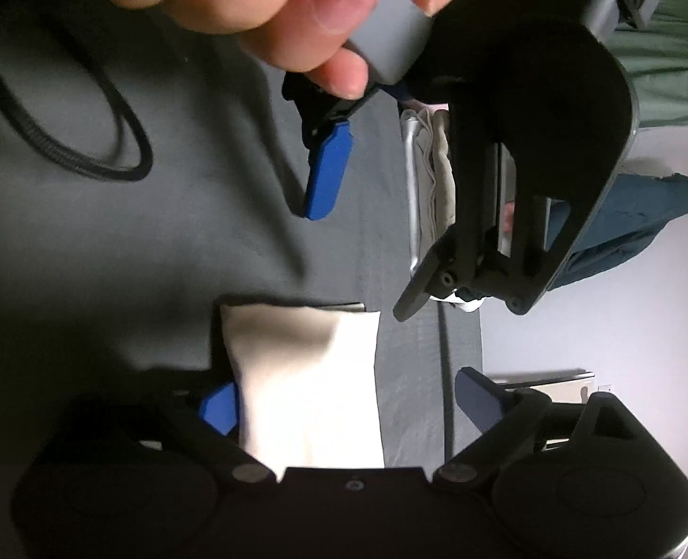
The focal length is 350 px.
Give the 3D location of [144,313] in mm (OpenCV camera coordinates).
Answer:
(-78, 13, 120)

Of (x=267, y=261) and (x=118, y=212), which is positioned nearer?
(x=118, y=212)

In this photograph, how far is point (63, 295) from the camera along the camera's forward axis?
90mm

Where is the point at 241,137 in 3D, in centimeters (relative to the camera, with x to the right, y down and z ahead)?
(-5.7, -7.9, 17.6)

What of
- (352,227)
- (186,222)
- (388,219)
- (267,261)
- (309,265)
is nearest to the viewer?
(186,222)

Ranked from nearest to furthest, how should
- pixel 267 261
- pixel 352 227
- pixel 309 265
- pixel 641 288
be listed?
1. pixel 267 261
2. pixel 309 265
3. pixel 352 227
4. pixel 641 288

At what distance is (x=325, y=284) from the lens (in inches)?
9.27

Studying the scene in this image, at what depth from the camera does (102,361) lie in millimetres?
100

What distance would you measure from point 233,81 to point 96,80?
0.294 feet

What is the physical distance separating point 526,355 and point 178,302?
1.736 metres

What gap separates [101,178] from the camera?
0.340 feet

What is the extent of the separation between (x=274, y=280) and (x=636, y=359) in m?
1.836

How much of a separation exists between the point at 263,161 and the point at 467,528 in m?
0.196

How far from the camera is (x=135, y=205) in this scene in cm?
11.8

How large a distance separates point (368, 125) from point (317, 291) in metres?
0.196

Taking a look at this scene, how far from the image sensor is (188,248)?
0.142 meters

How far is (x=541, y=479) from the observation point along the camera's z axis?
0.047 metres

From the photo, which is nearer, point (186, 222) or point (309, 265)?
point (186, 222)

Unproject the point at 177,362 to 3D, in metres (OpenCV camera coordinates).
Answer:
(-0.069, 0.034, 0.130)

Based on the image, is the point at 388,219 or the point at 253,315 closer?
the point at 253,315

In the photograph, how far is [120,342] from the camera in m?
0.108

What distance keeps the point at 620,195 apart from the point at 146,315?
1.452m

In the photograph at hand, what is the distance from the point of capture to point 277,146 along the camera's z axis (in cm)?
20.4
